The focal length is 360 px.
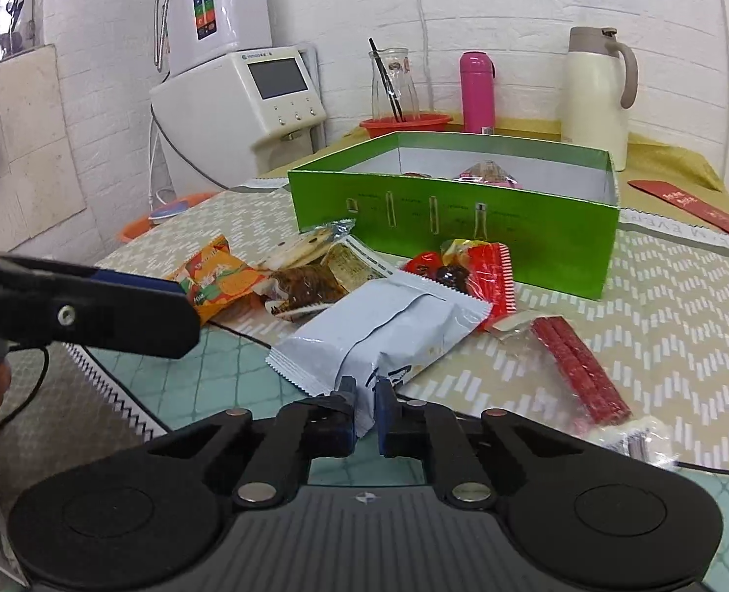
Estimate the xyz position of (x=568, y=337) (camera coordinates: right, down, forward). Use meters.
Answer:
(0.105, 0.022, 0.167)

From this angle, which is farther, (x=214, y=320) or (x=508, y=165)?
(x=508, y=165)

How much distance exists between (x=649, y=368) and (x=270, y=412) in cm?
21.0

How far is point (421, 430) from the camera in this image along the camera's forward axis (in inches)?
3.40

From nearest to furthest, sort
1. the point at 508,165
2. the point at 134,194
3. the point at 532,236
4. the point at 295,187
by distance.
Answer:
the point at 532,236, the point at 295,187, the point at 508,165, the point at 134,194

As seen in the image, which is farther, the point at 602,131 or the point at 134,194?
the point at 134,194

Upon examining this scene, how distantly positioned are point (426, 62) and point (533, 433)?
804 millimetres

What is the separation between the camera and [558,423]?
14.5cm

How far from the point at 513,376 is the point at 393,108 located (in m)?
0.62

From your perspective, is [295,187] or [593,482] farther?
[295,187]

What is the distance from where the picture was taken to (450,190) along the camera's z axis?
23.7cm

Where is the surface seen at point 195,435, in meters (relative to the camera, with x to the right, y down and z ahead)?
(-0.038, 0.032, 0.072)

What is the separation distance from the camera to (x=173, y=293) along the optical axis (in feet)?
0.30

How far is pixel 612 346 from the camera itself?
17.7 cm

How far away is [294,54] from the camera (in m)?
0.74

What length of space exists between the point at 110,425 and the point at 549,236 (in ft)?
0.98

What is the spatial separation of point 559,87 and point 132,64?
113.4 centimetres

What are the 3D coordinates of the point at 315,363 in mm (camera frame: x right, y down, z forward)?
(-22, 30, 161)

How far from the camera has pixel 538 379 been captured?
0.17 m

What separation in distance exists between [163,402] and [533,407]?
7.96 inches

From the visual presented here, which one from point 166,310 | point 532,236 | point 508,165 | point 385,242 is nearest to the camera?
point 166,310

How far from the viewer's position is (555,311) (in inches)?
8.34

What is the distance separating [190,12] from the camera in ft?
2.00
